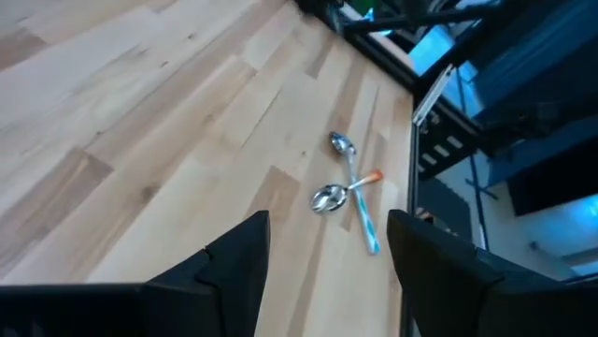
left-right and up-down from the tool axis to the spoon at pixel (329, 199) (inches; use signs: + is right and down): [1.0, 4.8]
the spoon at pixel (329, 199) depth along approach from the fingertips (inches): 10.9
